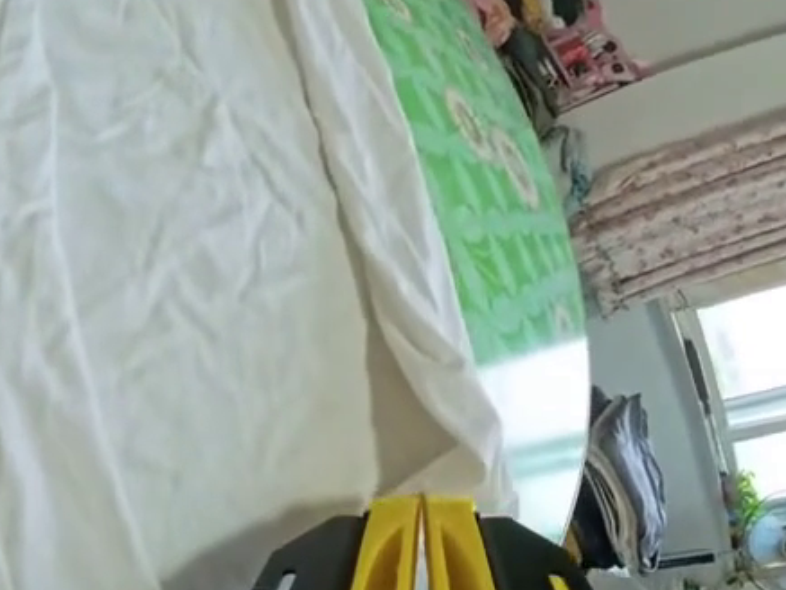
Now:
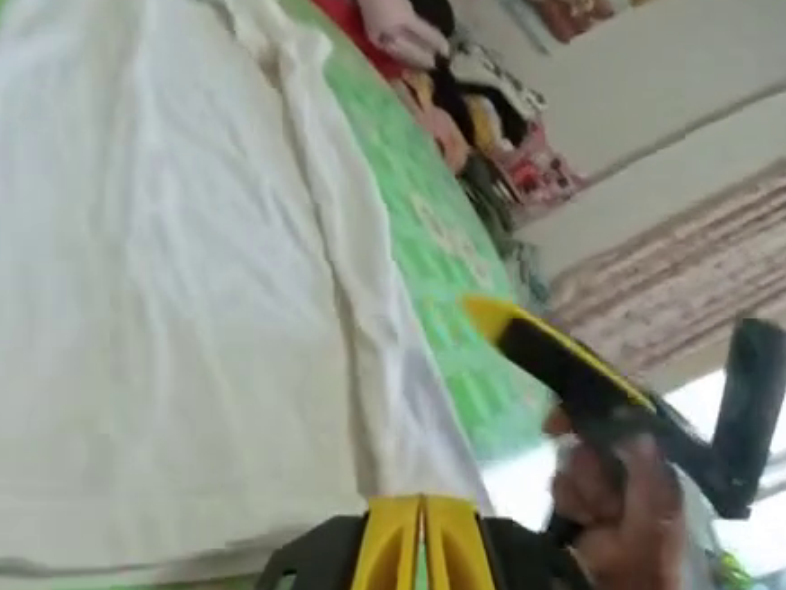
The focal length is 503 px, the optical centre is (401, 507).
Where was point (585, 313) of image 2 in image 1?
[629, 212]
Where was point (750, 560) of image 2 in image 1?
[764, 484]
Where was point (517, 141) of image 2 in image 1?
[569, 18]
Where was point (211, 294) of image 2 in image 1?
[119, 336]
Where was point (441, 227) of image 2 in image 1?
[480, 129]
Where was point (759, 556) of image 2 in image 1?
[774, 481]
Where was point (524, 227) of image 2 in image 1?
[570, 111]
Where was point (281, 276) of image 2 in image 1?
[242, 260]
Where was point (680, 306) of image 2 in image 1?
[732, 218]
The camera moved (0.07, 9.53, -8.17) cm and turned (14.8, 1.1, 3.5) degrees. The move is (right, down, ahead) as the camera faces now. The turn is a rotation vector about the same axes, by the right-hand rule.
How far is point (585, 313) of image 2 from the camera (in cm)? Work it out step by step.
Match in image 1: (629, 212)
Lens distortion: too large to triangulate
Depth by eye ≈ 194.0 cm
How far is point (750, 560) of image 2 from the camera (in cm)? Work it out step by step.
Match in image 1: (764, 484)
Lens distortion: too large to triangulate
Depth by eye ≈ 267.8 cm
